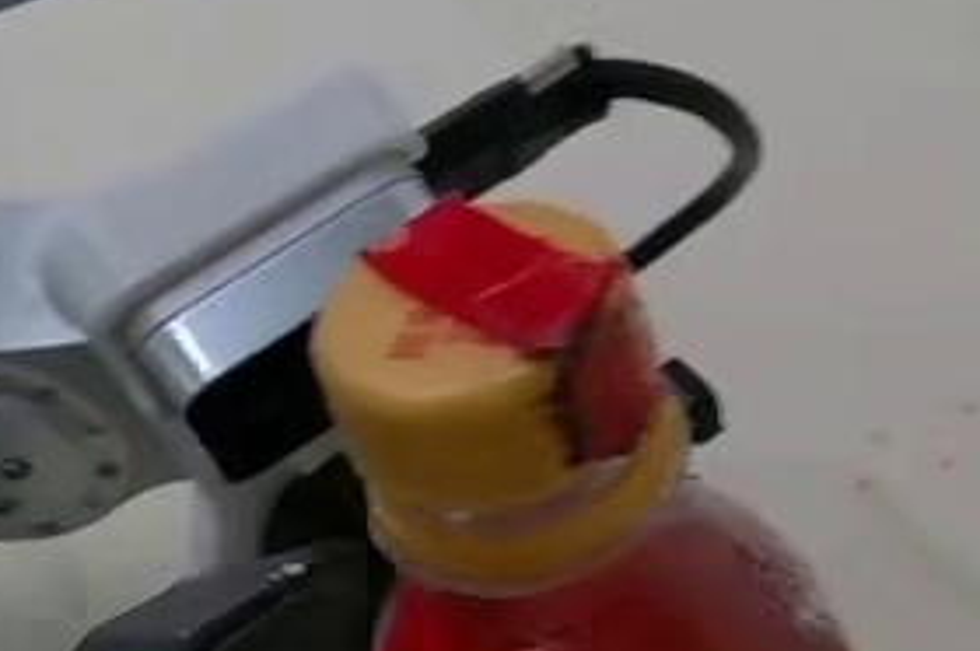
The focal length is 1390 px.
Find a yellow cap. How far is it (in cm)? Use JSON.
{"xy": [449, 418], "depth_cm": 11.3}
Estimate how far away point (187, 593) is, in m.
0.089
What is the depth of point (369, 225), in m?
0.177
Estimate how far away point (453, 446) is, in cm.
11.5
